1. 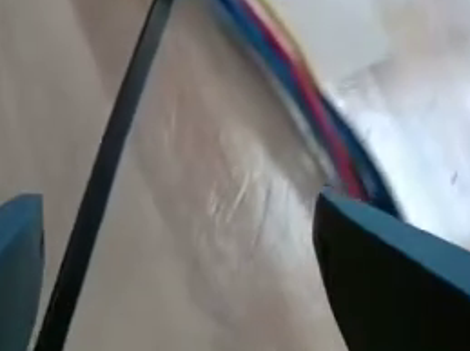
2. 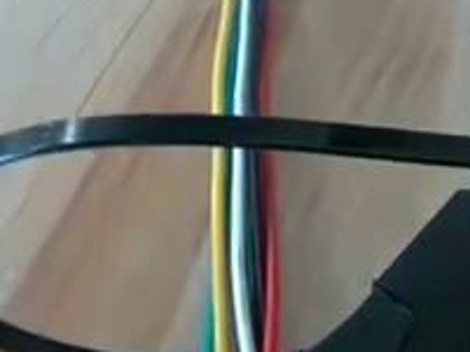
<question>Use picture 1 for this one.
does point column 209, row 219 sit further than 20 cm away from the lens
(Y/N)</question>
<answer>N</answer>
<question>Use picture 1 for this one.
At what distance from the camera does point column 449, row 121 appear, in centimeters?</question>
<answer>Around 24.5 cm</answer>
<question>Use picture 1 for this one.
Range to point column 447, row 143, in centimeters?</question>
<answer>Around 24.0 cm</answer>
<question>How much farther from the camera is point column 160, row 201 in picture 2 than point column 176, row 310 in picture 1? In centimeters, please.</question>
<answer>3.8 cm</answer>
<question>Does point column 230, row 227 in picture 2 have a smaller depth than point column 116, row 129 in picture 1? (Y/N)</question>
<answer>N</answer>
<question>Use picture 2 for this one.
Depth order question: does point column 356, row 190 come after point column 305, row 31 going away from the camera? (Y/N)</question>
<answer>N</answer>
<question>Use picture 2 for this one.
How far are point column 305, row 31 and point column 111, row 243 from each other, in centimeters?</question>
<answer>Around 7.7 cm</answer>
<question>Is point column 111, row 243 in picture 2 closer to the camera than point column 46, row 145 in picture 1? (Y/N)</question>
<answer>N</answer>
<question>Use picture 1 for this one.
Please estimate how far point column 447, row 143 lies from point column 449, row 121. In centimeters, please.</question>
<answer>Around 1.1 cm</answer>
